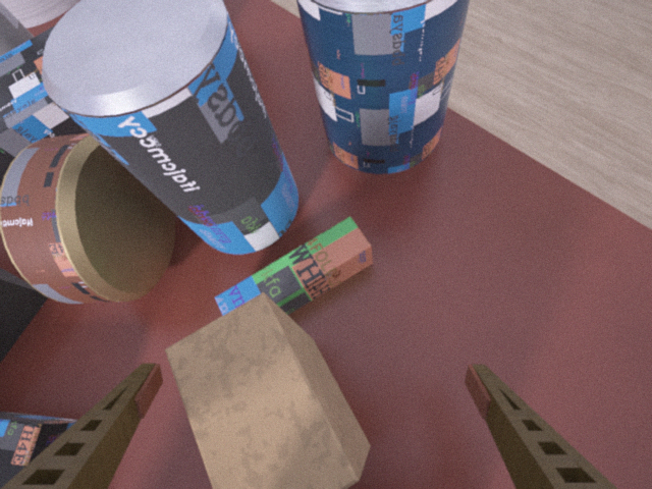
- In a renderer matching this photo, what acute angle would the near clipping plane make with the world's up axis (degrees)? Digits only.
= 65
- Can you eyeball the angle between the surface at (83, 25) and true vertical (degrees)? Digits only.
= 90
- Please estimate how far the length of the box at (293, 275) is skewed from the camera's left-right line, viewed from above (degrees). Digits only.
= 30
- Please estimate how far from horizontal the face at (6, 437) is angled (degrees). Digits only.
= 0
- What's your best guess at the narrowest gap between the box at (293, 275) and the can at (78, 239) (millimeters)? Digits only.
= 40
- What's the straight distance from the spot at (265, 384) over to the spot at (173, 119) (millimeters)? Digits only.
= 87
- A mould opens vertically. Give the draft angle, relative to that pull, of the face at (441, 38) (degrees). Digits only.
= 0
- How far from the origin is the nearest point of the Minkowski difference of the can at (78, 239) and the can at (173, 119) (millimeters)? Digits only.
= 10
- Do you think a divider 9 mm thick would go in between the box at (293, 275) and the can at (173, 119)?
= yes
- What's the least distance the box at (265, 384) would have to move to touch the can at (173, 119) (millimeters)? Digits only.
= 59
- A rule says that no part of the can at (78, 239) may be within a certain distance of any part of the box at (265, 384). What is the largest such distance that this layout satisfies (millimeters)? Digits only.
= 66
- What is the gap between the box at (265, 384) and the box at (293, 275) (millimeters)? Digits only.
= 18
